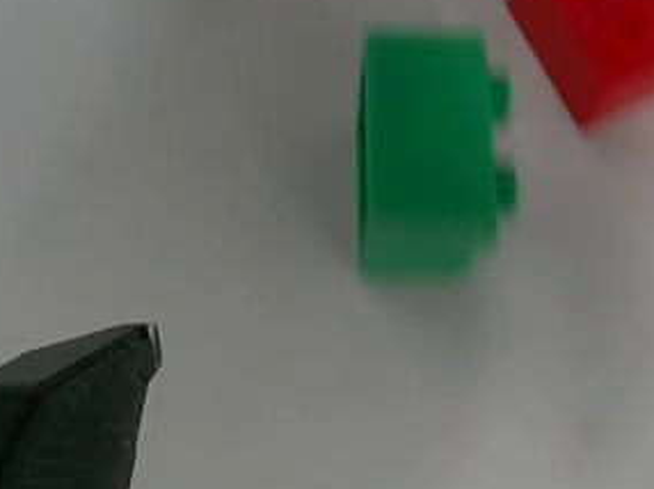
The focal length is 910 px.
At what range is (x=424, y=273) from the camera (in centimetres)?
16.8

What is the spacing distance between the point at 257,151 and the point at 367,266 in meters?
0.033

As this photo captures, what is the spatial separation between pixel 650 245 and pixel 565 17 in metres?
0.048

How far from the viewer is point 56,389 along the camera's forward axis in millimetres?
79

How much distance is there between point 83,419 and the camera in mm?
84

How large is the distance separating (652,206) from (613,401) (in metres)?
0.041

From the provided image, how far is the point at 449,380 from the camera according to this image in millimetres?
168

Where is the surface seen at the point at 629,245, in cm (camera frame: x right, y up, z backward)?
(6.0, 0.0, -17.5)

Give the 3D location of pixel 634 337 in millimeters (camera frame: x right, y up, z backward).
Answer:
(59, -18, -169)

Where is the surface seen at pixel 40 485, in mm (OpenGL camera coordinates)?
(-23, -19, -74)

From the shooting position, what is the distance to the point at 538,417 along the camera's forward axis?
166mm

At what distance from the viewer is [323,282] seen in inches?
6.84

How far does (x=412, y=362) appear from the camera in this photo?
0.556 ft

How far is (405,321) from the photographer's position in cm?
17.2

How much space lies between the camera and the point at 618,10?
0.165 m

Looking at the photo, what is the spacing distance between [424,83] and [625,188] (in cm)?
5.5
